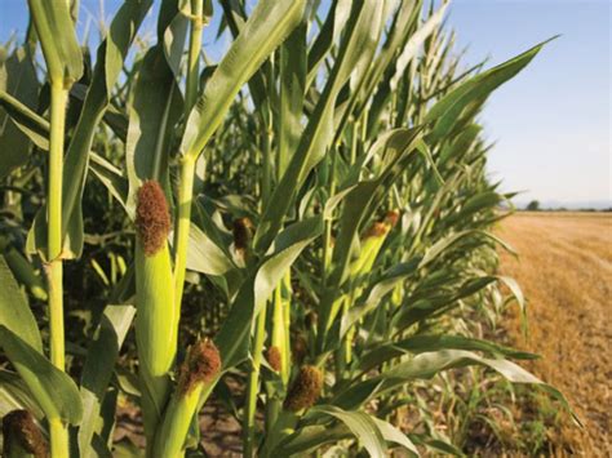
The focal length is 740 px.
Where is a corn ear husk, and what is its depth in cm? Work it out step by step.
Location: (154, 330)
Opposite edges: (151, 436), (156, 253)
Size in the image = √((156 − 151)² + (436 − 253)²) = 183 px
Physical size ≈ 25.4 cm
Depth = focal length × physical size ÷ size in the image = 740 × 25.4 ÷ 183 = 102.7 cm
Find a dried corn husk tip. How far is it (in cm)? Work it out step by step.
Location: (151, 217)
Opposite edges: (150, 181), (153, 254)
Size in the image = √((153 − 150)² + (254 − 181)²) = 73 px
Physical size ≈ 9.7 cm
Depth = focal length × physical size ÷ size in the image = 740 × 9.7 ÷ 73 = 98.3 cm
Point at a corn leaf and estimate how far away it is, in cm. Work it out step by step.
Location: (475, 90)
Opposite edges: (426, 121), (554, 38)
Size in the image = √((554 − 426)² + (121 − 38)²) = 153 px
Physical size ≈ 26.2 cm
Depth = focal length × physical size ÷ size in the image = 740 × 26.2 ÷ 153 = 126.7 cm
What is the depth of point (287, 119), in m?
1.215
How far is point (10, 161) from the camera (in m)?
1.109
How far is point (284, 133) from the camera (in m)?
1.225
